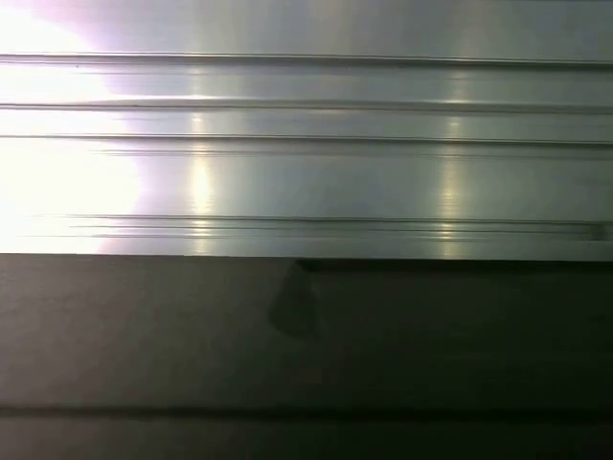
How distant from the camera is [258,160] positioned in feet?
0.69

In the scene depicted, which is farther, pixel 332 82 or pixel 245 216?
pixel 245 216

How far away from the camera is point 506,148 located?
0.675 feet

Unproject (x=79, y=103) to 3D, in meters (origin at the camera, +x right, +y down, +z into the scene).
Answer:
(-0.116, -0.068, 0.193)

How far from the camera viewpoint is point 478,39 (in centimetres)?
19.0

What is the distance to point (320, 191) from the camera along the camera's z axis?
0.21 meters

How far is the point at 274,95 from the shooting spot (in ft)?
0.63

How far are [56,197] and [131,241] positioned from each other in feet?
0.15

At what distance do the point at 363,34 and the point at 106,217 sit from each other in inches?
6.78

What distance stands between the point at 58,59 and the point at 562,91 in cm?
25.7

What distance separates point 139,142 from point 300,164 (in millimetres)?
88

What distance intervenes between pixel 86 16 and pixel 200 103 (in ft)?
0.23

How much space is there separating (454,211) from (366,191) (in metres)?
0.05

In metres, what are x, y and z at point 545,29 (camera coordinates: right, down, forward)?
(0.122, -0.105, 0.190)

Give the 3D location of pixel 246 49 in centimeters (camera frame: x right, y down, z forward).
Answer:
(-2.9, -9.4, 19.0)

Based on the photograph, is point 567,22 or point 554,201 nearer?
point 567,22

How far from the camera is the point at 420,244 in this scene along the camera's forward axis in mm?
221

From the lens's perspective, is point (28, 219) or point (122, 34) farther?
point (28, 219)

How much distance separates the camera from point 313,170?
0.691 feet

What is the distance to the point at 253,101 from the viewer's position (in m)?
0.19

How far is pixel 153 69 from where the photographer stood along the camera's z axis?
7.51 inches
